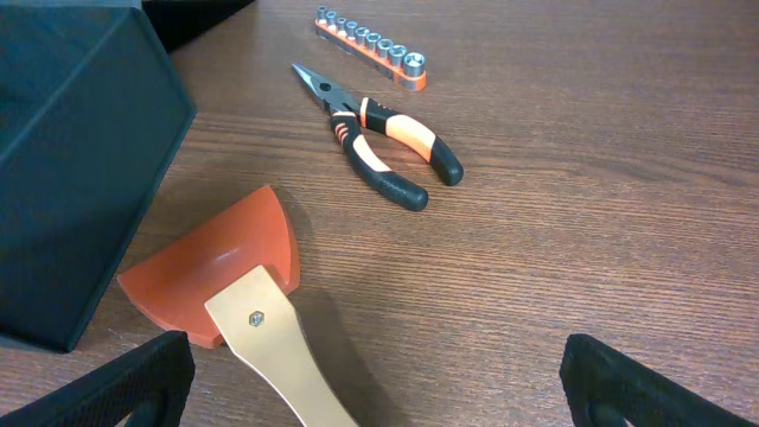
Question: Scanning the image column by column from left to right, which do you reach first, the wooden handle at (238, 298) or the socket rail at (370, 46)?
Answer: The wooden handle.

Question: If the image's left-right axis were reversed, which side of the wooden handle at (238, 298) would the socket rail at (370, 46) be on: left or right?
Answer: Left.

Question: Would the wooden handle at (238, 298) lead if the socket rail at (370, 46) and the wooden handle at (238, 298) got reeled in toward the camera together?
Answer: Yes.

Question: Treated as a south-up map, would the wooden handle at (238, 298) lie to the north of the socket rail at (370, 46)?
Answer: Yes.

